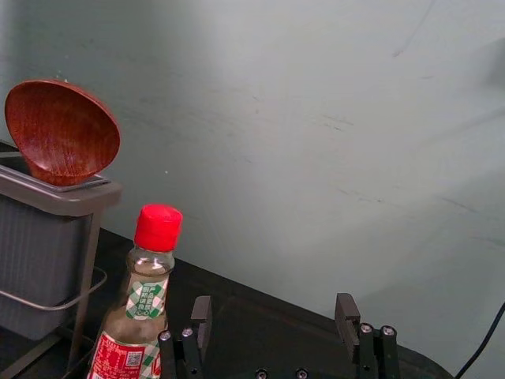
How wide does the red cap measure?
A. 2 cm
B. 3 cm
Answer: B
